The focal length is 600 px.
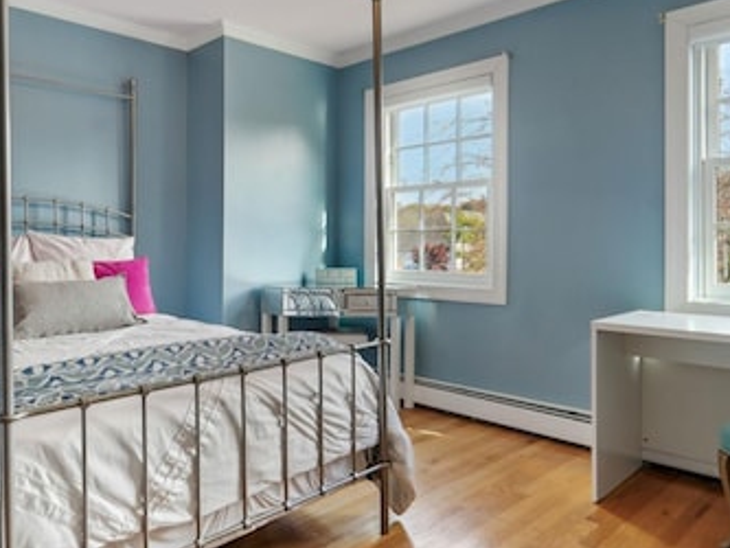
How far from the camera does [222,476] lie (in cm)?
173

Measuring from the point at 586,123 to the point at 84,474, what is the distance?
2.92 meters

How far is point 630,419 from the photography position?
2.97m

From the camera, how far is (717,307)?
296 cm

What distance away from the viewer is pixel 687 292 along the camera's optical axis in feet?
9.91

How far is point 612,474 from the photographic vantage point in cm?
279

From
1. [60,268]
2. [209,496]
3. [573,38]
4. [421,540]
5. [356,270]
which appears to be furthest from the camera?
[356,270]

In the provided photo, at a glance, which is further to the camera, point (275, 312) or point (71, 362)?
point (275, 312)

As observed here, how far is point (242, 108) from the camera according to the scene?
3.67 m

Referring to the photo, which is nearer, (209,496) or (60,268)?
(209,496)

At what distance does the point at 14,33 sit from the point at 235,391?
8.16 ft

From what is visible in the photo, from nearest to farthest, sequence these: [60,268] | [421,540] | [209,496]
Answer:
1. [209,496]
2. [421,540]
3. [60,268]

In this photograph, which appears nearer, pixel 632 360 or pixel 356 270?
pixel 632 360

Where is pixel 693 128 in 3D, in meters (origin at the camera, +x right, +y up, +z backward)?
(1.49, 0.69, -3.01)

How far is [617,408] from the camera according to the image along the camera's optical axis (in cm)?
284

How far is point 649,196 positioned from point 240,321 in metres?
2.33

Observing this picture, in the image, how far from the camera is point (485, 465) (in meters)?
2.99

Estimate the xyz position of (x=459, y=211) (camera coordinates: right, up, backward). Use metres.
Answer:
(0.56, 0.40, -3.87)

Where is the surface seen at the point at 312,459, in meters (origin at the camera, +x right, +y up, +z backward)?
(-0.19, -0.62, -2.03)

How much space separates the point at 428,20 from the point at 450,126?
66 cm

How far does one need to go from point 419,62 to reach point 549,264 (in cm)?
153

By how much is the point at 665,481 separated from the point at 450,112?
7.55 ft

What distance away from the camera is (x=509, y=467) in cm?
298
